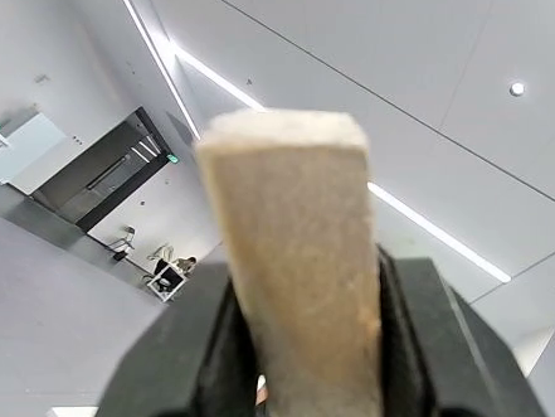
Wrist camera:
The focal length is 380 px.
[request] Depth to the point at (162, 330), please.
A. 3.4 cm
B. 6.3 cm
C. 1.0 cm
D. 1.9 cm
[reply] B
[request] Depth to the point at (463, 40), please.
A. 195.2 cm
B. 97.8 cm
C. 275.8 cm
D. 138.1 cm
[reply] A
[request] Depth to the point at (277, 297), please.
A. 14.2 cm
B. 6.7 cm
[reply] B
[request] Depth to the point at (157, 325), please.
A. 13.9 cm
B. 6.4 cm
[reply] B
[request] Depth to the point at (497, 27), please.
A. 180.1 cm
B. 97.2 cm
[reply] A
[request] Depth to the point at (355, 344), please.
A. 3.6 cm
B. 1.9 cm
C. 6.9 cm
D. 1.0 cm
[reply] C
